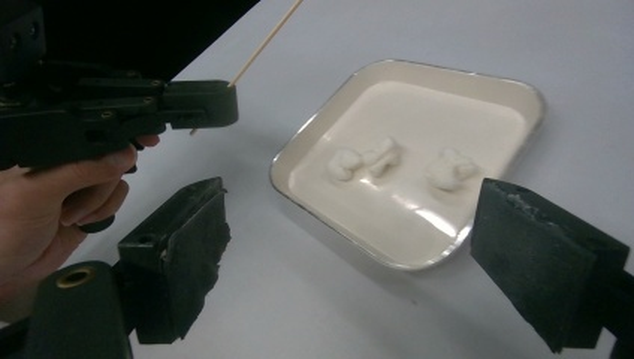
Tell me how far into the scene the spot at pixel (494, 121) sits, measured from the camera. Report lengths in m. It's about 0.220 metres away.
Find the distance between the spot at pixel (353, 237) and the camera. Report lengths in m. Approximately 0.209 metres.
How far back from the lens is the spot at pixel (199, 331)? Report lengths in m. Around 0.217 metres.
